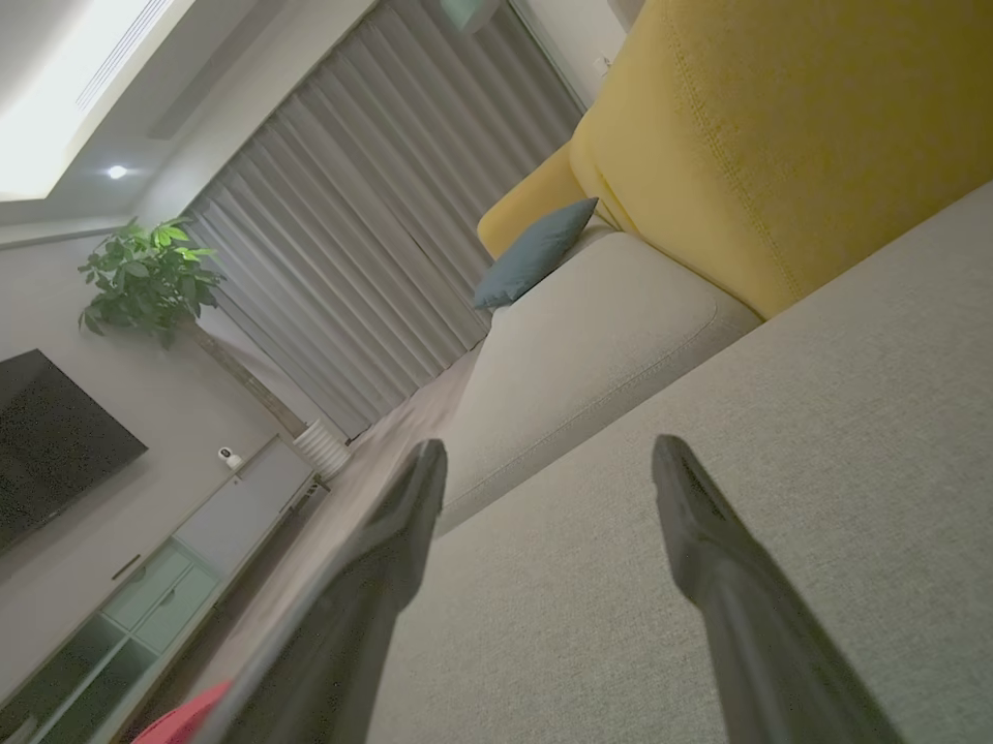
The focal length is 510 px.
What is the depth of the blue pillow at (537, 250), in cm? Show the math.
Real size ≈ 53.8 cm
Edge pixels: (481, 308), (590, 198)
Size in the image = √((590 - 481)² + (308 - 198)²) = 155 px
Depth = focal length × real size / size in the image = 510 × 53.8 / 155 = 177.0 cm
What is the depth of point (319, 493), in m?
3.369
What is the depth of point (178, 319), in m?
3.262
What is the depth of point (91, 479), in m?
2.363
